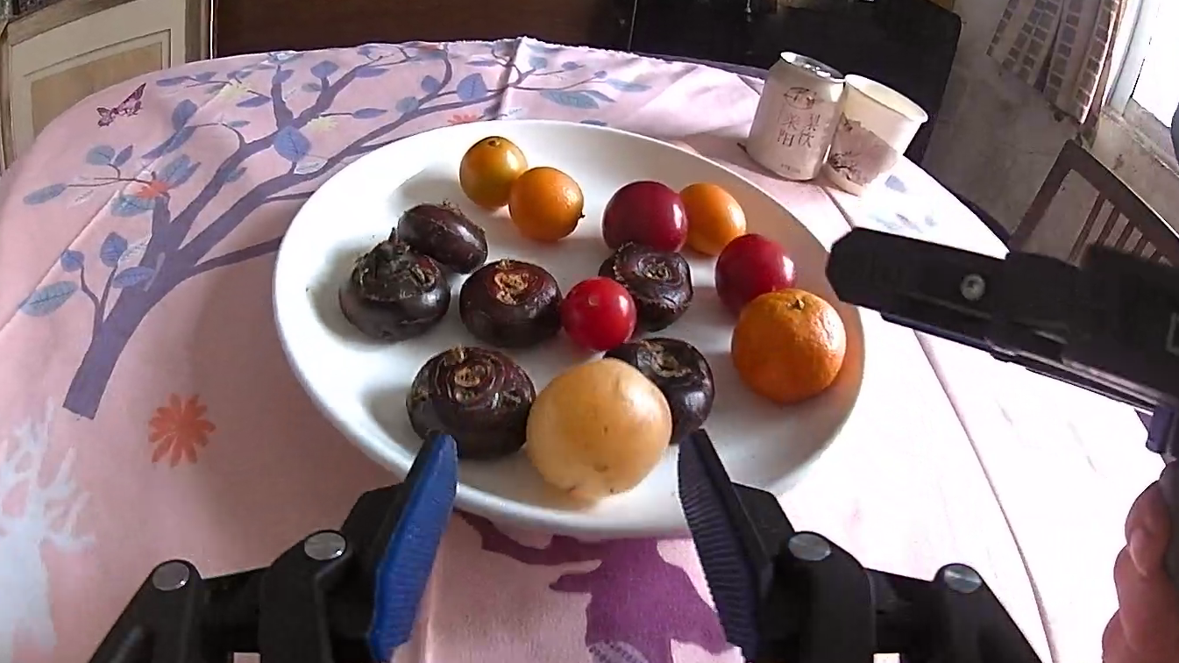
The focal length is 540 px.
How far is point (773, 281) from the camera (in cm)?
22.7
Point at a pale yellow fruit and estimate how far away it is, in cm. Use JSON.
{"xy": [598, 425], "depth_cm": 14.4}
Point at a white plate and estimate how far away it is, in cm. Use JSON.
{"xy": [325, 268], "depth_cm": 21.5}
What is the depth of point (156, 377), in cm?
17.8
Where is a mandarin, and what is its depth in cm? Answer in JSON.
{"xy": [789, 343], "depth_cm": 18.7}
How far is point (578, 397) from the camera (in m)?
0.147
